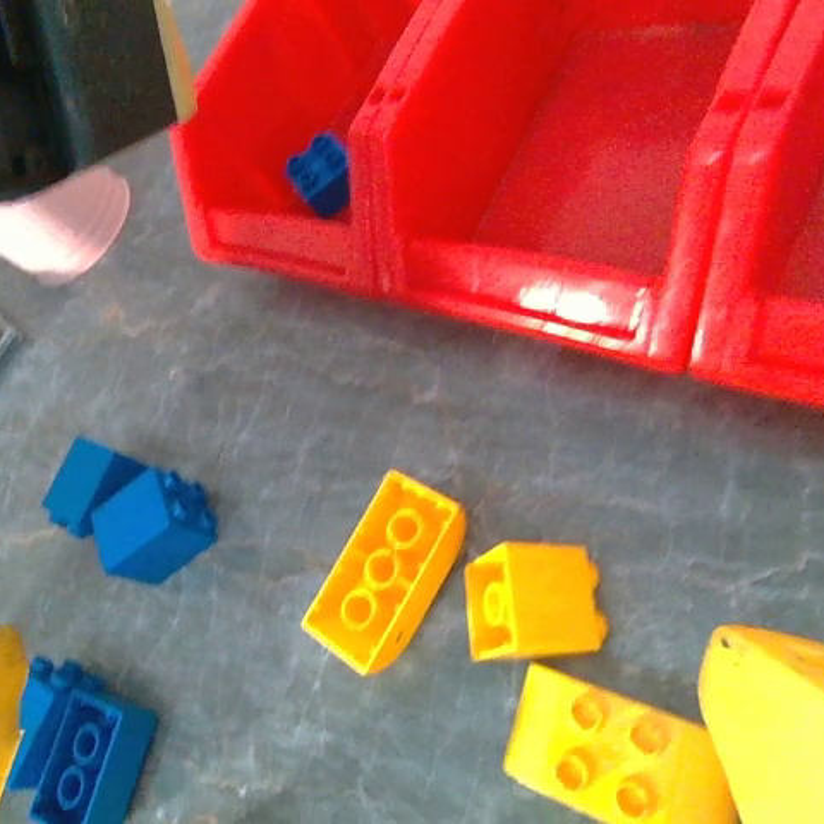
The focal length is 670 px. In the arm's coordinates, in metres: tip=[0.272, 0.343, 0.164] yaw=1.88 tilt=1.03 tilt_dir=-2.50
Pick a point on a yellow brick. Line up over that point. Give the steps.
Yellow brick: at (376, 596)
Going straight down, the gripper lands at: (571, 713)
Offset right in the picture ≈ -0.063 m
Offset up in the picture ≈ 0.040 m
Picture right, in the arm's axes = (cos(yaw), sin(yaw)) = (cos(1.88), sin(1.88)) = (-0.304, 0.953)
Picture up, in the arm's axes = (-sin(yaw), cos(yaw)) = (-0.953, -0.304)
Move = offset right · picture right + offset up · picture up = -0.063 · (-0.304, 0.953) + 0.040 · (-0.953, -0.304) = (-0.019, -0.072) m
New position = tip + move = (0.272, 0.343) + (-0.019, -0.072) = (0.253, 0.271) m
Length of the move = √((-0.019)² + (-0.072)²) = 0.074 m
Lined up to begin with (within 0.02 m)? 0.074 ≥ 0.02, so no
